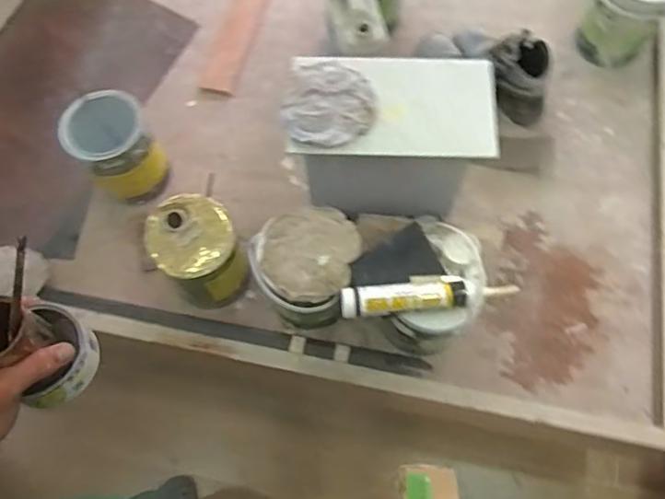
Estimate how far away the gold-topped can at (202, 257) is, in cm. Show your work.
Endpoints: (197, 193), (197, 304)
Physical size ≈ 21.8 cm
Size in the image = 304 − 193 = 111 px
Focal length ≈ 590 px
Distance = focal length × physical size ÷ size in the image = 590 × 21.8 ÷ 111 = 115.9 cm
